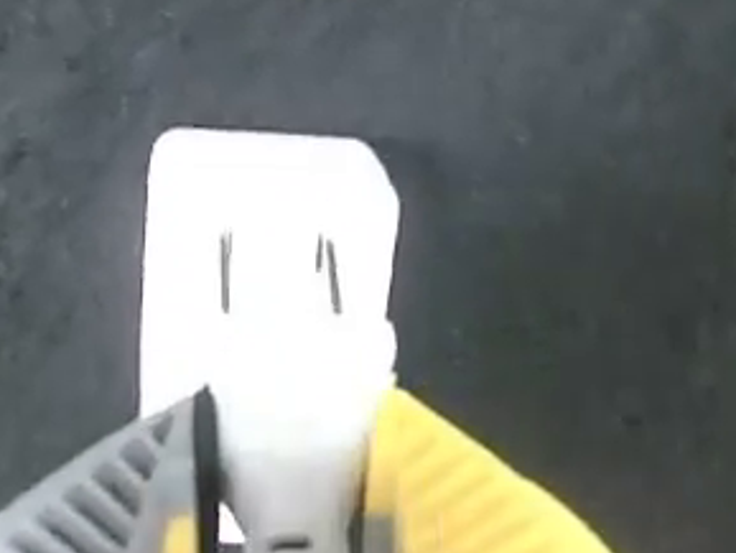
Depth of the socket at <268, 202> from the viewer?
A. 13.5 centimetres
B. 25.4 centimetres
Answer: A
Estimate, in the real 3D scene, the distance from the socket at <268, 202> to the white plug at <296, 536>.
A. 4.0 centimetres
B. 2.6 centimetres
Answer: A
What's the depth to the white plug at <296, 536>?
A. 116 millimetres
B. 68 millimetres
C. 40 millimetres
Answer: A
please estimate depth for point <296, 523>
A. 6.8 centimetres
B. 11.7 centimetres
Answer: B
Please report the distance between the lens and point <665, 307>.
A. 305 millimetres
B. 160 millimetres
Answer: B
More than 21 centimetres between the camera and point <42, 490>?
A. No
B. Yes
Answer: A
